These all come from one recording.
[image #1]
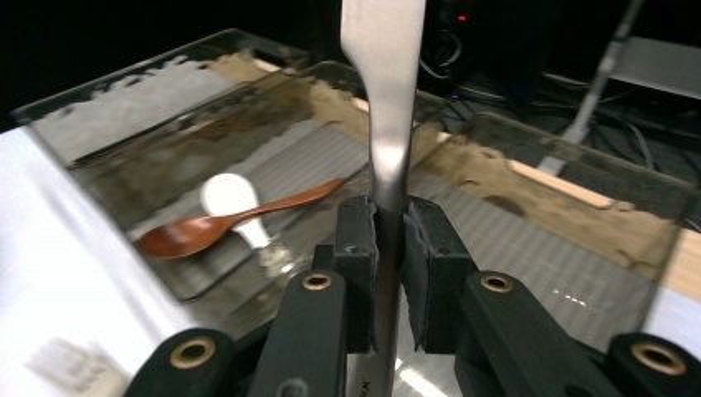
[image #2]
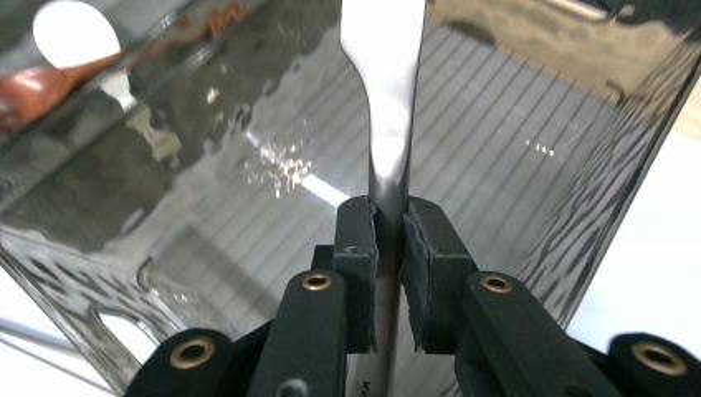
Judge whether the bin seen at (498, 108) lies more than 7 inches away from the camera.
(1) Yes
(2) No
1

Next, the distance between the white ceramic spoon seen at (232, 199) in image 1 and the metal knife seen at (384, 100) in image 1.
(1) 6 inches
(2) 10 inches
2

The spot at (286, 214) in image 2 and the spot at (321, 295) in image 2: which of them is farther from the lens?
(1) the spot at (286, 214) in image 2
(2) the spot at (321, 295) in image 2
1

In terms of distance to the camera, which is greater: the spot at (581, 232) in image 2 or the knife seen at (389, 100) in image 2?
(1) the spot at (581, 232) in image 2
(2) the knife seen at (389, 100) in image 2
1

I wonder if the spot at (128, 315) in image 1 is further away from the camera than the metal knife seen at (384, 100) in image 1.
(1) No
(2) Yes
2

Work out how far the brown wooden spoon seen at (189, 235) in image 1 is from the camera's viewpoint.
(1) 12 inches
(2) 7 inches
1

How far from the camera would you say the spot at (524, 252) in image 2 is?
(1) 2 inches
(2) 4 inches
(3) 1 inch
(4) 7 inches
4

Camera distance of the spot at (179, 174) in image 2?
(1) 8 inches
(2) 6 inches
1

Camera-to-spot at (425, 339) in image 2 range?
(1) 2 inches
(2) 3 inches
2

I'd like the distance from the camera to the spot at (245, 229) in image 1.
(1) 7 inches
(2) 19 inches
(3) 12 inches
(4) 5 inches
3

